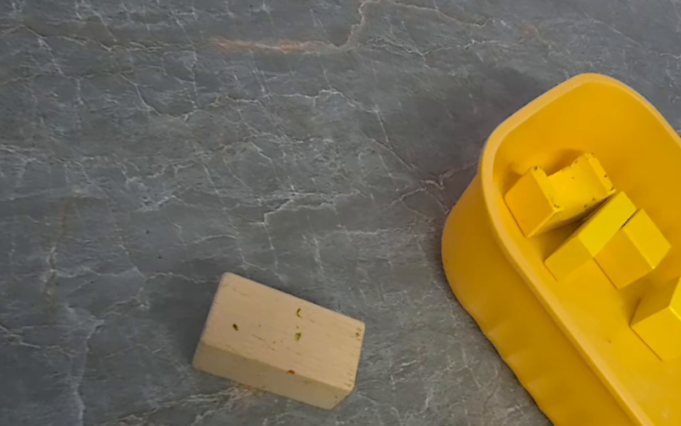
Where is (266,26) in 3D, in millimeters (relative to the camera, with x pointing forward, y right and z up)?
(333, -37, 92)

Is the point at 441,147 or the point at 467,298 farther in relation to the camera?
the point at 441,147

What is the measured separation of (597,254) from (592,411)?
119 mm

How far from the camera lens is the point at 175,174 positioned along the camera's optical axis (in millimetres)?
270

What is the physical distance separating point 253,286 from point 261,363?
0.029 metres

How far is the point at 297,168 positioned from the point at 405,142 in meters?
0.070

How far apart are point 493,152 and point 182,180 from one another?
14.0 centimetres

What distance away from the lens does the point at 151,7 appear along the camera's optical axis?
1.021 ft

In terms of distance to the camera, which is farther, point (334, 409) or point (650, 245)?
point (650, 245)

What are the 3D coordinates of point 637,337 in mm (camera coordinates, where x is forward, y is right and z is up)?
(314, 180, -70)

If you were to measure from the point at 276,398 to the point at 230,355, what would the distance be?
0.036 m

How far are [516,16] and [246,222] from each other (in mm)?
276

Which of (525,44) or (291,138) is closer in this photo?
(291,138)

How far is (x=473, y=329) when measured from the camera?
0.927 ft

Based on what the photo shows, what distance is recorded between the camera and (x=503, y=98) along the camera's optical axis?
380 mm

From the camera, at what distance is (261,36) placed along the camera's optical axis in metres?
0.328

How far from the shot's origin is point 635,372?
301mm

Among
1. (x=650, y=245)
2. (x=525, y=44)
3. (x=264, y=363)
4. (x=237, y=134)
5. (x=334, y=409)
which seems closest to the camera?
(x=264, y=363)

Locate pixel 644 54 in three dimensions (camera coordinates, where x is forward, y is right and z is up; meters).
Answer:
(0.479, 0.264, 0.126)

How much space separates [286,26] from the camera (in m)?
0.338

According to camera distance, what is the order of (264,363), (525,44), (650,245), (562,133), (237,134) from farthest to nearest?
(525,44) → (562,133) → (650,245) → (237,134) → (264,363)

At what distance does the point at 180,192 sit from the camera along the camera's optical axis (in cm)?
26.6

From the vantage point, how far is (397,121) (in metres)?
0.333
